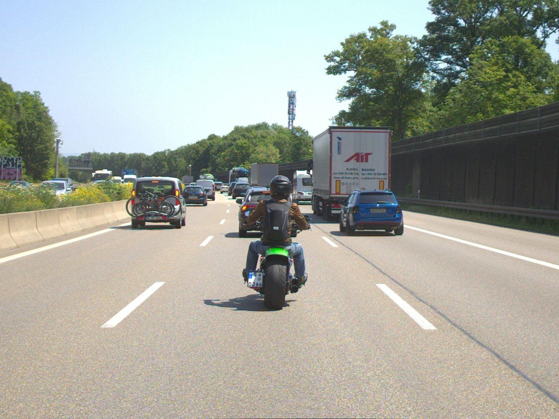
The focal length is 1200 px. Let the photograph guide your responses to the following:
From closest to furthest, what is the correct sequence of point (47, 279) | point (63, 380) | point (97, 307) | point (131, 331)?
point (63, 380) < point (131, 331) < point (97, 307) < point (47, 279)

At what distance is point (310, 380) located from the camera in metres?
9.55

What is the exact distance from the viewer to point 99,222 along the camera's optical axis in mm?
40792

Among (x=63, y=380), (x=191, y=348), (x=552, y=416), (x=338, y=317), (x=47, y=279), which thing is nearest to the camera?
(x=552, y=416)

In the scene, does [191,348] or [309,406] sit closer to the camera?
[309,406]

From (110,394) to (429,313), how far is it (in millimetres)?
6445

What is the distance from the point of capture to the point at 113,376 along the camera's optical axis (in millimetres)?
9495

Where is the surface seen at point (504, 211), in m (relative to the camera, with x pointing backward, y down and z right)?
(-54.07, 0.10, 10.20)

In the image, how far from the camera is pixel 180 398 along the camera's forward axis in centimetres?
860

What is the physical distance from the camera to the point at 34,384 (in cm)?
918

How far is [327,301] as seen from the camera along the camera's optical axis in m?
15.9

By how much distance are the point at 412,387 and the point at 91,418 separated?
2.59 m

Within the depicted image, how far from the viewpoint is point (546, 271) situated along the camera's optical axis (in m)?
21.8

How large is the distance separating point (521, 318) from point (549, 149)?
3732 centimetres

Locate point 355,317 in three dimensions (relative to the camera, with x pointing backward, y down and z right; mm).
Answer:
(-13958, 1254, 882)

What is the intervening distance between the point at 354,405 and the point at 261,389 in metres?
0.86

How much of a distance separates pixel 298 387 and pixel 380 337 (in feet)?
10.3

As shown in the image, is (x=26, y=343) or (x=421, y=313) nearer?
(x=26, y=343)

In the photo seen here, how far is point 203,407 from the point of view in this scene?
27.1 ft

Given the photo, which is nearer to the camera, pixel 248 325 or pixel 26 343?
pixel 26 343

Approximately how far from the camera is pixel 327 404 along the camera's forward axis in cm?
850

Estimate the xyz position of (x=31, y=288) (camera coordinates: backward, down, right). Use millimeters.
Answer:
(-17625, 1152, -3641)

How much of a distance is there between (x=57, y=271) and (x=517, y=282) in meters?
7.86
